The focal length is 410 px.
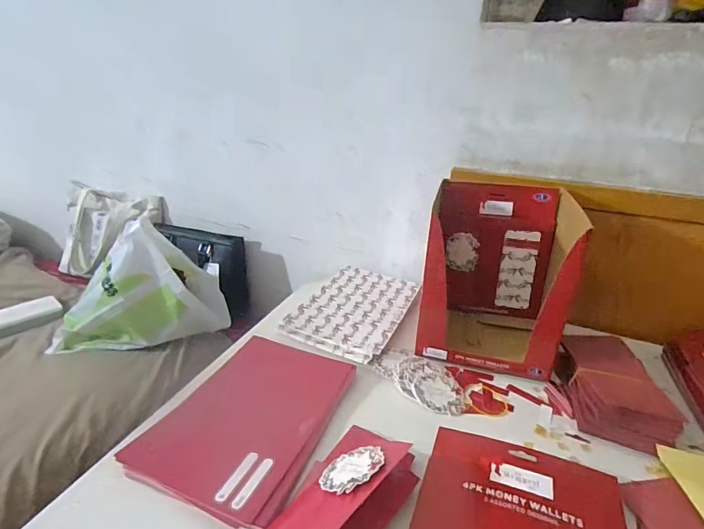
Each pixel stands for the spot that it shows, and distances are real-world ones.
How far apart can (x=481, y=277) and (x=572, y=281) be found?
22.0 cm

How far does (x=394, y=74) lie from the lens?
31.40 inches

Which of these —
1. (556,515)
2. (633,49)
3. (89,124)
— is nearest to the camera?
(556,515)

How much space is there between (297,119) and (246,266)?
37.5 centimetres

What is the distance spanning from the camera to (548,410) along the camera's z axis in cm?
56.3

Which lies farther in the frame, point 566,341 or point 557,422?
point 566,341

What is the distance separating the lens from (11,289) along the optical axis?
111.6 cm

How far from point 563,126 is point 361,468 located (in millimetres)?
662

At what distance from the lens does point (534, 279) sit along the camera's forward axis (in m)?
0.732

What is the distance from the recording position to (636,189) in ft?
2.336

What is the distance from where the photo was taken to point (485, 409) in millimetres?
558

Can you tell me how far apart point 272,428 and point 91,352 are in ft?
1.759

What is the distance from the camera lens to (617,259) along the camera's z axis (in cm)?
74.6

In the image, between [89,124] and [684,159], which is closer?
[684,159]

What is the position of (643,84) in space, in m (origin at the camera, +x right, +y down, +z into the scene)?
(0.475, -0.293, 0.664)

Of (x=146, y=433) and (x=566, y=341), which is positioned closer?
(x=146, y=433)

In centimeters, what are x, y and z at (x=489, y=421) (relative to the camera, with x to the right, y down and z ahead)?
(18.1, 20.7, 53.9)

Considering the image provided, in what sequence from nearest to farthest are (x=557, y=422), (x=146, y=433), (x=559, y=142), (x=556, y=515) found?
(x=556, y=515), (x=146, y=433), (x=557, y=422), (x=559, y=142)

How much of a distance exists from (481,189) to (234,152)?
568 millimetres

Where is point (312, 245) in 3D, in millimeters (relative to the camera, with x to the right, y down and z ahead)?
(-94, -47, 988)

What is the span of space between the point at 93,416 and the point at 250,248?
19.28 inches

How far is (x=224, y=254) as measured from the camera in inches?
38.72

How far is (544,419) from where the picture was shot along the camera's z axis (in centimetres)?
54.9
